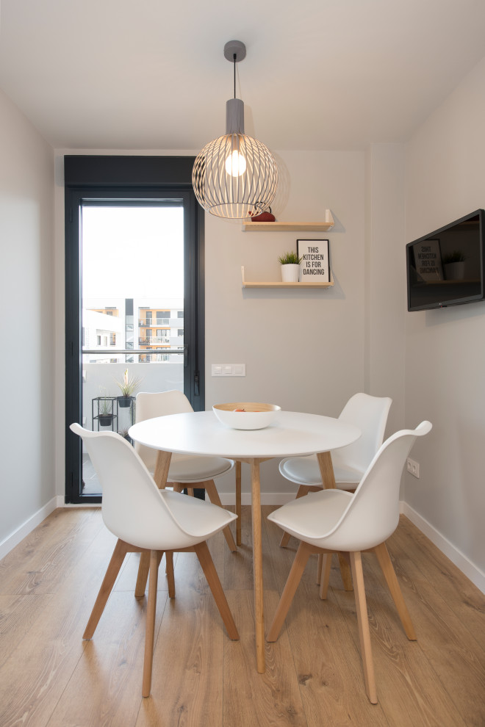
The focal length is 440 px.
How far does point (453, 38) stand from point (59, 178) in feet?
8.38

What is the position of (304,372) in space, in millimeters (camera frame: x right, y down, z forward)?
(454, 67, 3203)

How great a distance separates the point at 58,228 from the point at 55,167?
1.43 ft

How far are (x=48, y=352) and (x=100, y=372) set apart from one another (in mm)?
389

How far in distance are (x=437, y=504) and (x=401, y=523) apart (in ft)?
1.30

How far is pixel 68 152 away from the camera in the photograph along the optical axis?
3152 millimetres

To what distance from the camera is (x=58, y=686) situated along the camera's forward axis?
1.47m

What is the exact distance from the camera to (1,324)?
7.98 feet

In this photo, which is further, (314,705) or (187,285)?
(187,285)

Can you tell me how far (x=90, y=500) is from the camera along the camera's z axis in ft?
10.5

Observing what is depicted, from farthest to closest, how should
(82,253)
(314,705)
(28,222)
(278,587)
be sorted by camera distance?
(82,253) → (28,222) → (278,587) → (314,705)

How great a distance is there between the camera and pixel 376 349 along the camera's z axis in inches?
121

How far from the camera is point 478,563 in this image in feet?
7.01

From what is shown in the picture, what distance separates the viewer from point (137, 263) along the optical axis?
328 centimetres

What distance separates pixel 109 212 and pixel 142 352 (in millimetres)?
1066

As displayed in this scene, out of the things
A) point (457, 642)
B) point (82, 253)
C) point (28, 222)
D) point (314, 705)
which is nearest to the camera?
point (314, 705)

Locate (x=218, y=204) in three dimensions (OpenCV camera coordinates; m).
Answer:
(-0.11, -0.76, 2.08)

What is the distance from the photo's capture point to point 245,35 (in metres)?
1.98

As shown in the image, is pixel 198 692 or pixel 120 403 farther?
pixel 120 403

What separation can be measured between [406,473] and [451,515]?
0.69m

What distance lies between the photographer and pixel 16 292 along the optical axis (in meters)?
2.59

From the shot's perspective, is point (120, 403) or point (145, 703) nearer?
point (145, 703)

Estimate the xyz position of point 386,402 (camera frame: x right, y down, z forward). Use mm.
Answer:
(748, 204, 2270)
